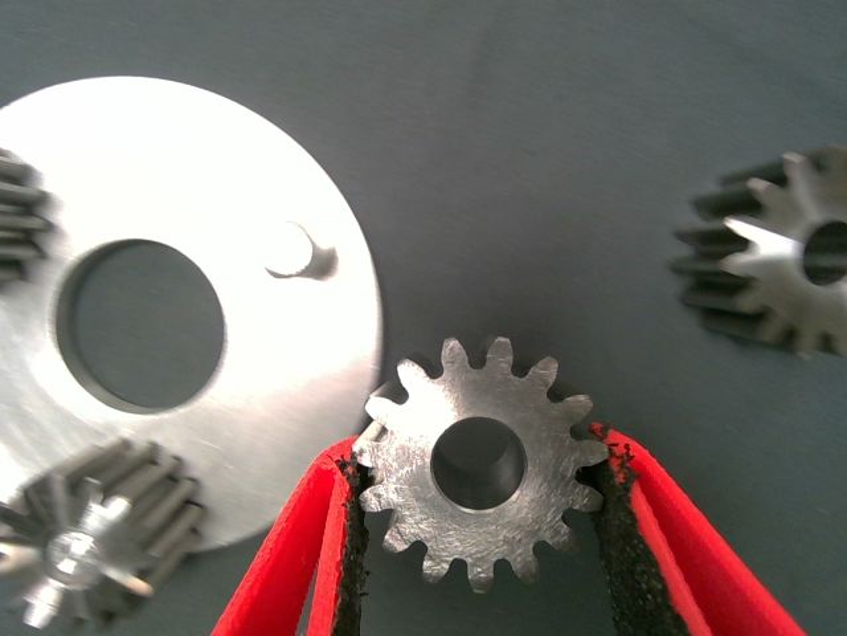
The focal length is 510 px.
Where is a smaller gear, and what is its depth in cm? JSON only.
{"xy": [765, 268], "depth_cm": 12.4}
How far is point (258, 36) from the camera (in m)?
0.146
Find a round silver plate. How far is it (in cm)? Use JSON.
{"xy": [142, 159], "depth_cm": 14.2}
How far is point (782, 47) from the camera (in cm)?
14.6
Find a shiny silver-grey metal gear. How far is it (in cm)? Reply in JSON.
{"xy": [404, 433], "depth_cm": 8.1}
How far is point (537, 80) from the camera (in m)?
0.146
